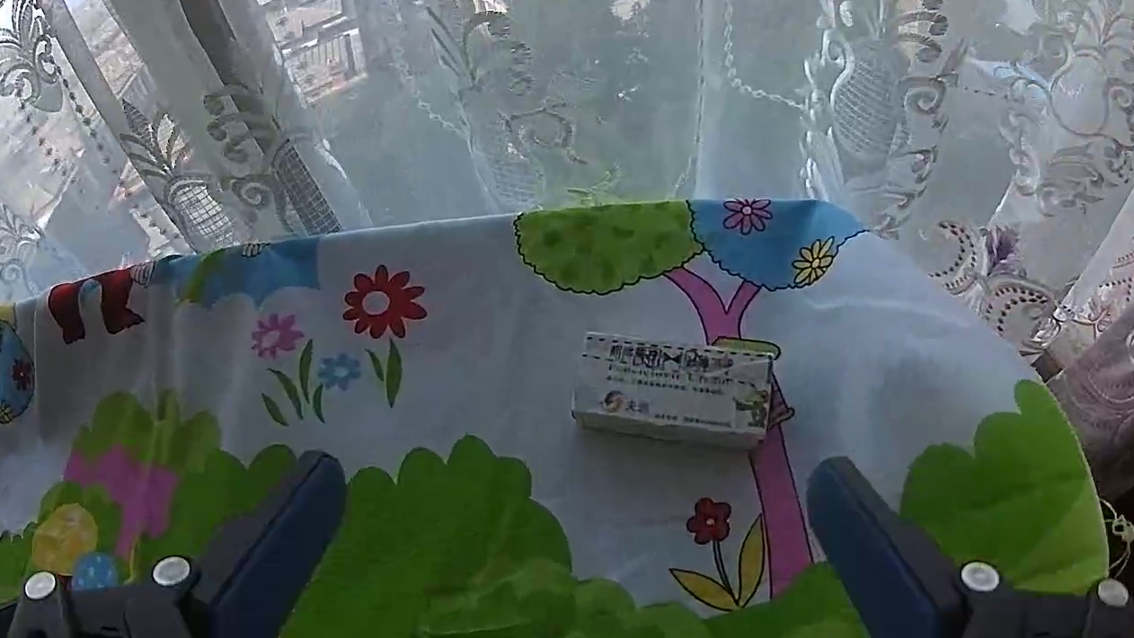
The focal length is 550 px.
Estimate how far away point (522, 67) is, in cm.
22.2
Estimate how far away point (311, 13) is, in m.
0.200
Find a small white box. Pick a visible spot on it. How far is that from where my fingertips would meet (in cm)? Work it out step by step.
Where the fingertips would meet: at (581, 444), depth ≈ 12.9 cm
Small white box: at (674, 392), depth ≈ 19.8 cm
Ahead = object depth - fingertip depth = 19.8 - 12.9 = 6.9 cm
Right of the fingertips ≈ 3.4 cm
Down from the fingertips ≈ 0.0 cm
Straight-line distance = sqrt(ahead^2 + right^2 + down^2) = sqrt(6.9^2 + 3.4^2 + 0.0^2) = 7.7 cm
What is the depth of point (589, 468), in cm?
21.2
